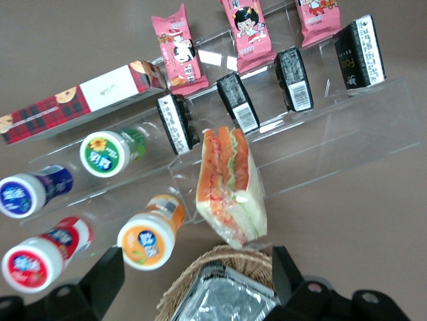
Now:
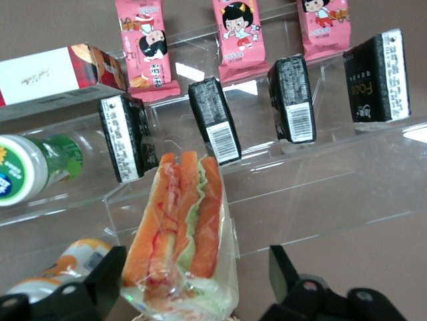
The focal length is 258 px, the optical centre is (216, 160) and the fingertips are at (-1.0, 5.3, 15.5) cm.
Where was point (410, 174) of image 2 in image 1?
[388, 123]
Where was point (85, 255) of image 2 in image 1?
[162, 203]
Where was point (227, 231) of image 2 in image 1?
[253, 171]
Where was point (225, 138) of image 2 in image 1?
[247, 114]
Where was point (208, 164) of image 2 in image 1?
[237, 133]
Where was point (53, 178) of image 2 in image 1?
[131, 157]
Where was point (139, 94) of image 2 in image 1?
[178, 90]
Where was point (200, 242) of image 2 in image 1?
[237, 176]
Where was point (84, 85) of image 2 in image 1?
[141, 90]
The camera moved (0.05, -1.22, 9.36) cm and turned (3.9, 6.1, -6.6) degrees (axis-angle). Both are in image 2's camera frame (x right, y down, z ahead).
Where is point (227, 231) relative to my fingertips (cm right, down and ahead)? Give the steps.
In image 1: (253, 171)
Lens distortion: small
Corrected for the turn = (253, 171) rotated by (-3.9, -6.1, 6.6) degrees = (223, 191)
Shift in y = 191 - 231 = -40 px
Pixels from centre = 191 - 160 = 31 px
Depth = (focal length * move down - pixels from centre * move ahead) / shift = (258 * (-1.22) - 31 * 9.36) / (-40) = (-314.76 - 290.16) / (-40) = -604.92 / (-40) = 15.1 cm
Right of the camera = (x - centre x) * depth / focal length = (227 - 216) * 15.1 / 258 = 0.6 cm
Down from the camera = (y - centre y) * depth / focal length = (231 - 160) * 15.1 / 258 = 4.2 cm
From the fingertips = (right, down, depth) - fingertips = (0.6, 4.2, 15.1) - (-1.0, 5.3, 15.5) = (1.6, -1.1, -0.4) cm
Between the fingers? maybe
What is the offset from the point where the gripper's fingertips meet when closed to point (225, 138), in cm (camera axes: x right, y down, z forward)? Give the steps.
In image 1: (247, 114)
Lens distortion: small
Corrected for the turn = (247, 114) rotated by (-3.9, -6.1, 6.6) degrees = (223, 134)
Shift in y = 134 - 138 = -4 px, too small to triangulate
Estimated depth ~ 22.0 cm
Right of the camera = (x - centre x) * depth / focal length = (225 - 216) * 22.0 / 258 = 0.8 cm
Down from the camera = (y - centre y) * depth / focal length = (138 - 160) * 22.0 / 258 = -1.9 cm
From the fingertips = (right, down, depth) - fingertips = (0.8, -1.9, 22.0) - (-1.0, 5.3, 15.5) = (1.8, -7.2, 6.5) cm
Between the fingers? no
